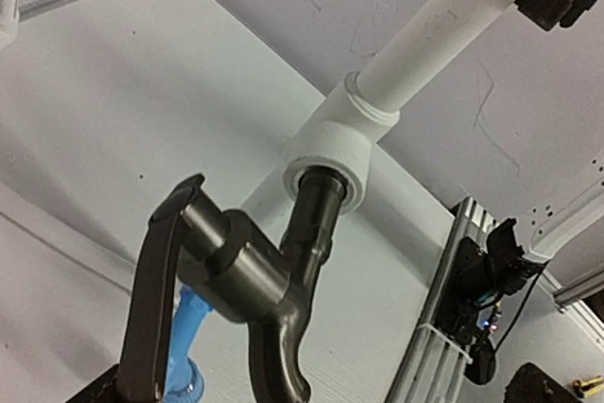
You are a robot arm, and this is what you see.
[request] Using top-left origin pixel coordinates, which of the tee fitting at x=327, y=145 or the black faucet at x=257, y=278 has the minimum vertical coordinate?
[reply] The tee fitting
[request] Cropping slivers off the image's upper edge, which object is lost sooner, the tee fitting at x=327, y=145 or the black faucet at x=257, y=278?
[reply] The tee fitting
